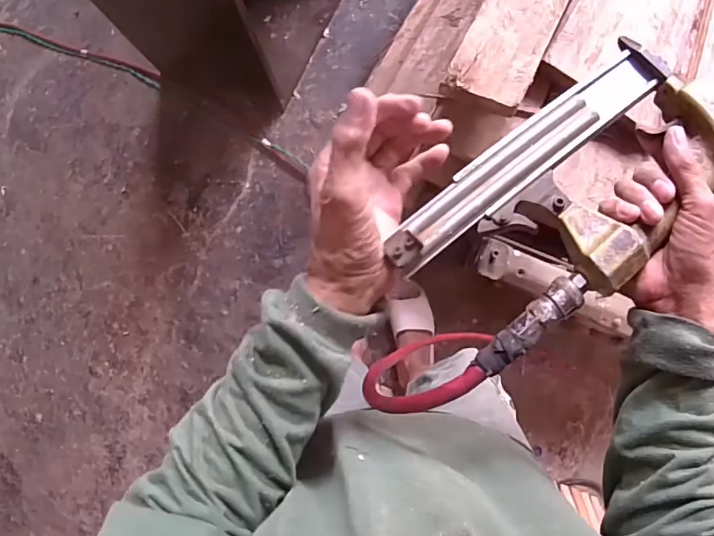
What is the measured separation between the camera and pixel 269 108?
131.1cm

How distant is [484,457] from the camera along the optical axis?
1.291 feet

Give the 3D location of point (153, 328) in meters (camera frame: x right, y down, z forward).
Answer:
(-0.568, 0.152, 1.351)

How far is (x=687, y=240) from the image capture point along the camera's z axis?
0.960 ft

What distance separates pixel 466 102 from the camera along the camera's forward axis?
0.928m

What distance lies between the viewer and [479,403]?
64.9cm

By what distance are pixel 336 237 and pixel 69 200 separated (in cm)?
134.6

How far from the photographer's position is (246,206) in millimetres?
1321

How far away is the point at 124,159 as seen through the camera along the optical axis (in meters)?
1.310

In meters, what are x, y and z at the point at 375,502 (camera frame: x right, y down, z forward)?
(0.007, 0.138, 0.288)

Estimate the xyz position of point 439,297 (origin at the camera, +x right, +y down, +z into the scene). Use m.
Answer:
(0.215, 0.076, 1.342)

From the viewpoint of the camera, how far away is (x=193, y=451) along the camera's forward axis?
0.320m

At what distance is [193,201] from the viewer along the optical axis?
132.0 centimetres
